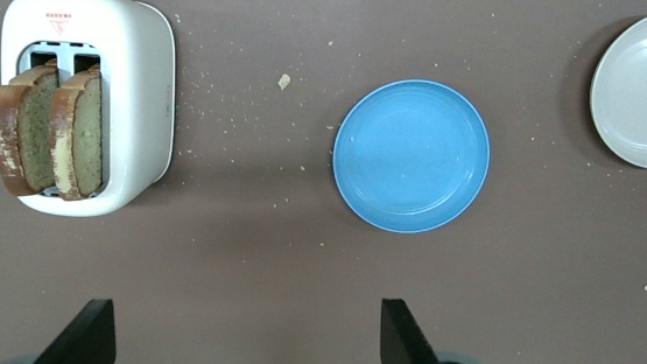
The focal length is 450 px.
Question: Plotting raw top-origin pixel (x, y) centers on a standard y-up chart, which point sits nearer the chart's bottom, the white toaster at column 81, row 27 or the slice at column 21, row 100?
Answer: The white toaster

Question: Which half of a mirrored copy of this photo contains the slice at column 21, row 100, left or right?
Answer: Right

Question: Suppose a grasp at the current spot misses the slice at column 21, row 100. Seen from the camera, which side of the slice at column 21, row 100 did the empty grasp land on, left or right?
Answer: Right

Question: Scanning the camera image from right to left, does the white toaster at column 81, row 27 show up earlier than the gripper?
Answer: No

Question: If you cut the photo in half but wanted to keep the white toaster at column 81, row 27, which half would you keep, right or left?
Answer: Left

